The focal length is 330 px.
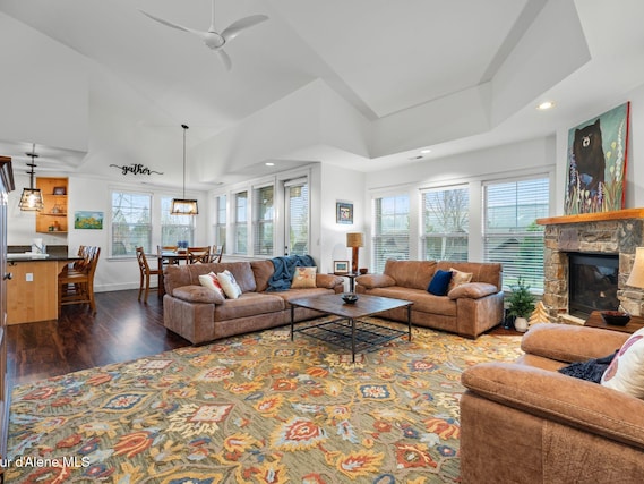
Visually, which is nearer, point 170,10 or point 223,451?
point 223,451

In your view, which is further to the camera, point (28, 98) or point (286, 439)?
point (28, 98)

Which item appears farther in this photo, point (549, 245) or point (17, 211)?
point (17, 211)

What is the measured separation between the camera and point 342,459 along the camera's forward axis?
1775 mm

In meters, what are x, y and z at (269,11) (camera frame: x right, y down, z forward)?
(-0.60, -2.67, 3.82)

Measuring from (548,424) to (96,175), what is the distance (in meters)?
8.94

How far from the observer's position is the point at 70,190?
7.33m

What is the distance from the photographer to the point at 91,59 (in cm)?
562

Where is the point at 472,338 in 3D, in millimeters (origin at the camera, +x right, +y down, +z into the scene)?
(1792, 1140, 3812)

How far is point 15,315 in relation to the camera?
4.77m

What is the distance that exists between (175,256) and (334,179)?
11.4 feet

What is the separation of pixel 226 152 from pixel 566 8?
5.85 metres

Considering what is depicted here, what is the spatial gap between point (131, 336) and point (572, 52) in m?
5.41

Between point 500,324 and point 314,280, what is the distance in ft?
9.03

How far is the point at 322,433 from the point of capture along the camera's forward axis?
6.58 feet

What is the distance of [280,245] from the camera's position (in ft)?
21.8

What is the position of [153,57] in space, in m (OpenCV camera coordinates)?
(-2.60, -2.86, 5.19)

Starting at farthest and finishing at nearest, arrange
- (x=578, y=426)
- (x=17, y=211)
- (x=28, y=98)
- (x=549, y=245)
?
(x=17, y=211) > (x=28, y=98) > (x=549, y=245) > (x=578, y=426)

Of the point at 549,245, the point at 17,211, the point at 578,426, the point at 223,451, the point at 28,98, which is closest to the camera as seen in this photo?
the point at 578,426

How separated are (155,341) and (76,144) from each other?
12.3 ft

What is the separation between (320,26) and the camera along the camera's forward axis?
147 inches

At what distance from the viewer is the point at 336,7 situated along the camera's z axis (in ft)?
11.3

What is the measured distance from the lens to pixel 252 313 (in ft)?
13.5
